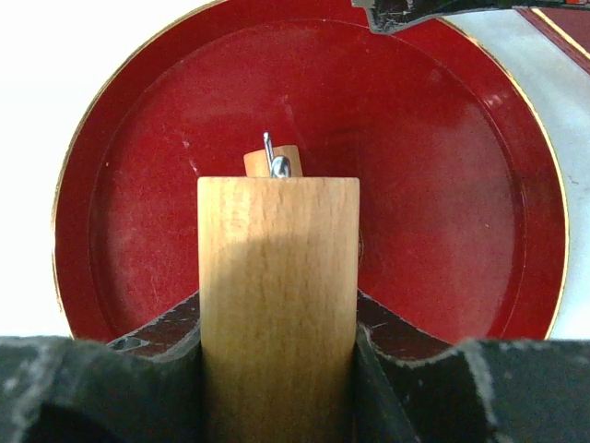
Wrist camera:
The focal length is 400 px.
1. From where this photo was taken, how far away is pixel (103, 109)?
roughly 8.8 in
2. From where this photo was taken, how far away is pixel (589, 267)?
roughly 10.5 in
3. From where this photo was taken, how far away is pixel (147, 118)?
roughly 9.6 in
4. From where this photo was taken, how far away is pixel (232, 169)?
roughly 9.8 in
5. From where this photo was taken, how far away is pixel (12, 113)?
roughly 9.6 in
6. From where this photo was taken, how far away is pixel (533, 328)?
roughly 9.8 in
